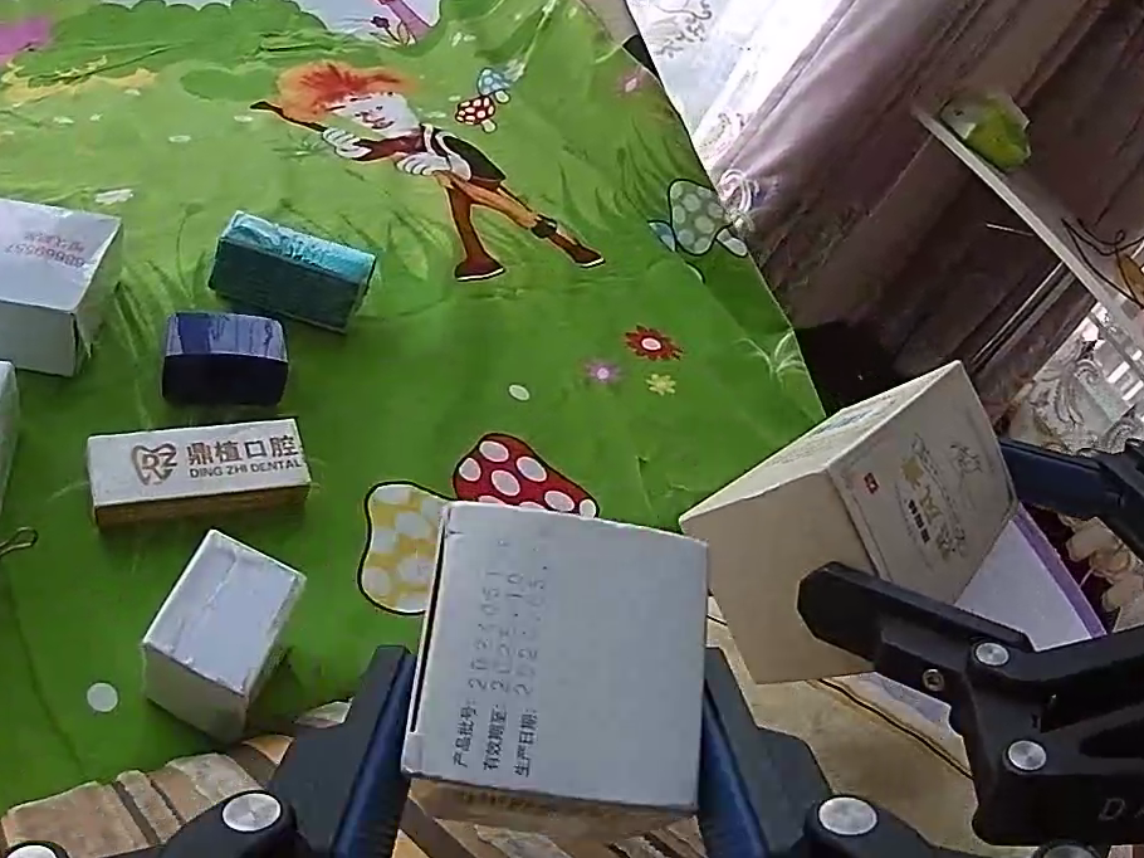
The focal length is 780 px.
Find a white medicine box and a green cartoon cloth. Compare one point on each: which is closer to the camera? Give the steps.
White medicine box: at (558, 663), depth ≈ 9.9 cm
Green cartoon cloth: at (431, 296), depth ≈ 38.3 cm
Depths: 9.9 < 38.3
Answer: white medicine box
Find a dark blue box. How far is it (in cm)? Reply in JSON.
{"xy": [224, 357], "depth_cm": 27.4}
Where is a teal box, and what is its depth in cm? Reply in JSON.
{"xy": [292, 268], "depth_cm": 31.4}
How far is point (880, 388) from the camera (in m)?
1.830
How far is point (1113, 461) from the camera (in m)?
0.193
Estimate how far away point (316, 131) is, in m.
0.449
